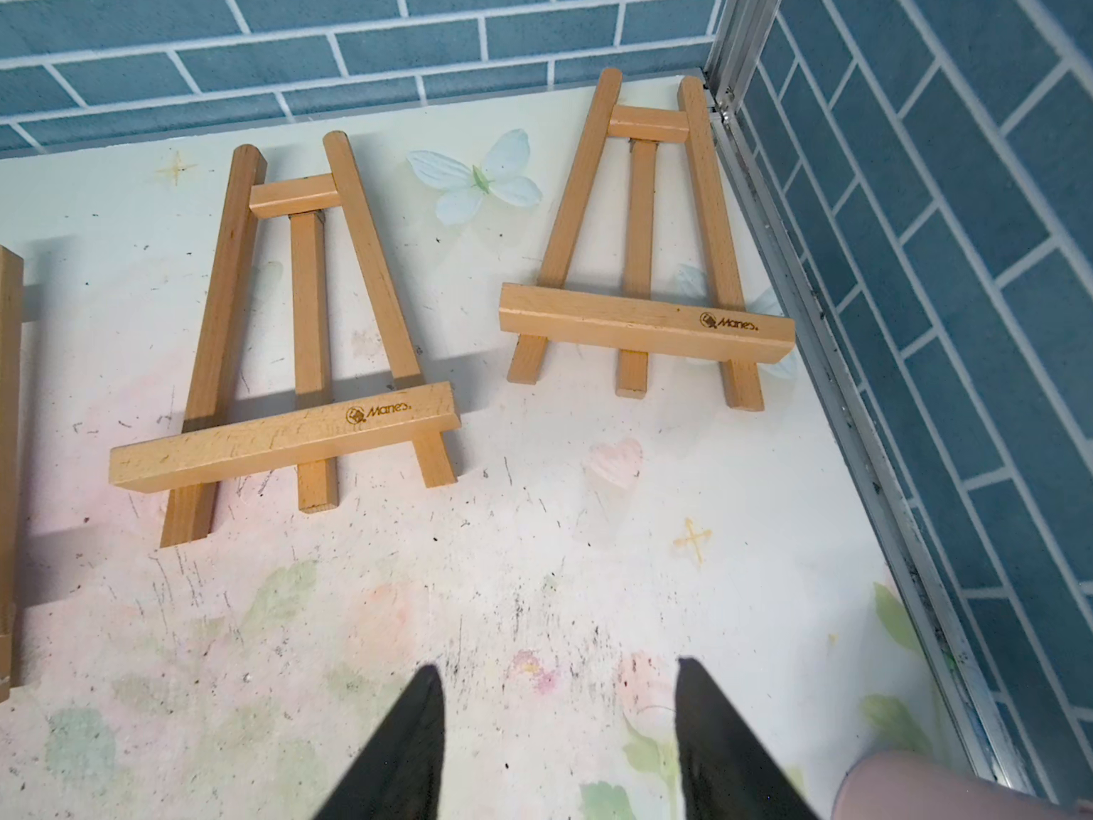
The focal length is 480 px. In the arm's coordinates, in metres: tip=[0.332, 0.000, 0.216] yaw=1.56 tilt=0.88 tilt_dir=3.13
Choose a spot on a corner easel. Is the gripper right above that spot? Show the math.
Corner easel: at (642, 326)
Going straight down, the gripper lands at: (546, 653)
Offset right in the image ≈ 0.061 m
Offset up in the image ≈ 0.181 m
Image right, in the arm's axes = (cos(yaw), sin(yaw)) = (cos(1.56), sin(1.56)) = (0.011, 1.000)
Image up, in the arm's axes = (-sin(yaw), cos(yaw)) = (-1.000, 0.011)
Move = offset right × image right + offset up × image up = 0.061 × (0.011, 1.000) + 0.181 × (-1.000, 0.011) = (-0.180, 0.063) m
Target = tip + move = (0.332, 0.000) + (-0.180, 0.063) = (0.152, 0.063) m
Length of the move = √((-0.180)² + 0.063²) = 0.191 m
Lined up (within 0.02 m)? 0.191 ≥ 0.02, so no
